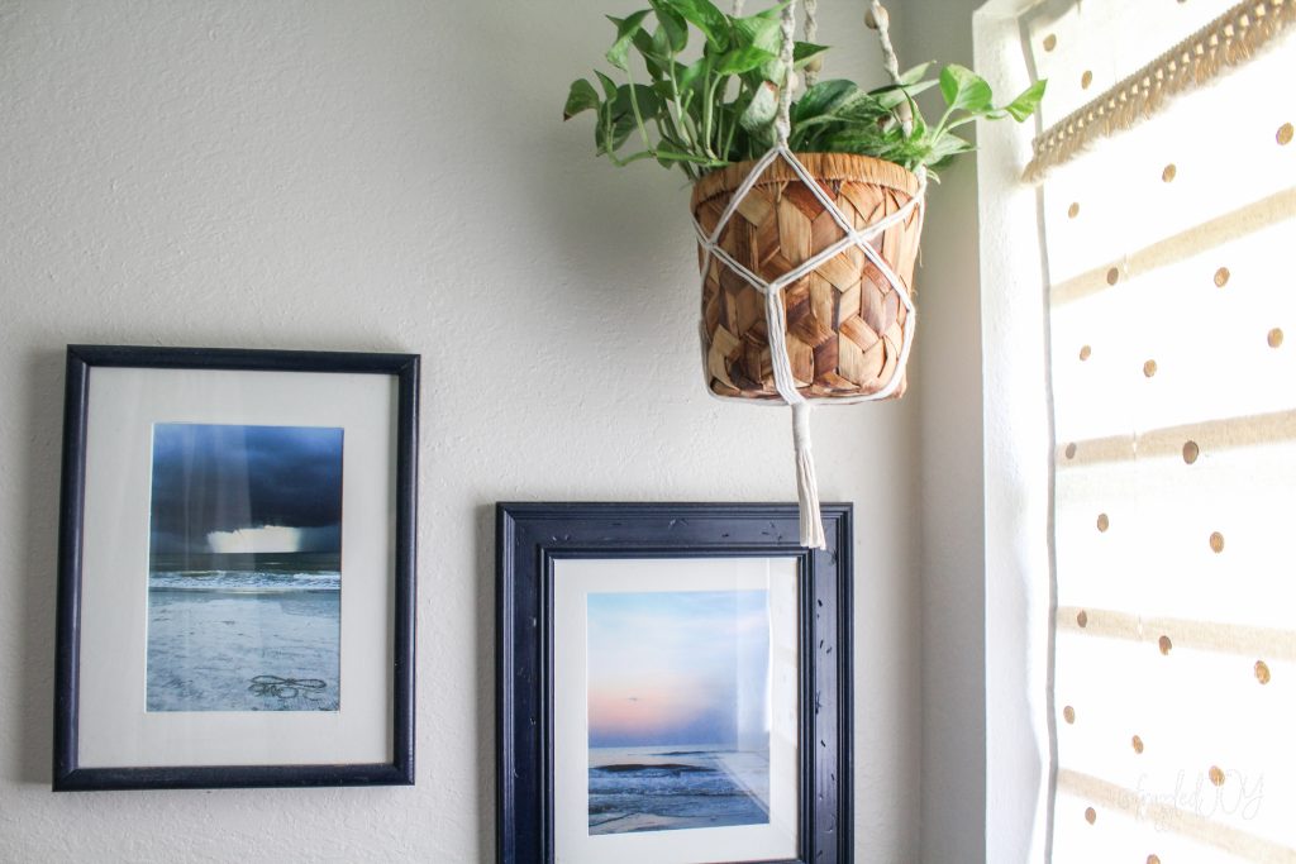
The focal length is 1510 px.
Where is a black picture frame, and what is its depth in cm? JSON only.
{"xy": [75, 571], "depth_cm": 113.8}
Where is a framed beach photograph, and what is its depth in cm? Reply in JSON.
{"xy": [236, 571], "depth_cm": 116.8}
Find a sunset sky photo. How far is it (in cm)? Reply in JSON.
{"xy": [680, 668], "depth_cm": 121.4}
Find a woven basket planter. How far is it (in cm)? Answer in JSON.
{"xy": [820, 301], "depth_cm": 103.5}
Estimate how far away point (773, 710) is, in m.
1.229
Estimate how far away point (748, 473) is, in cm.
124.8
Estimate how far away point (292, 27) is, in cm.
120.6
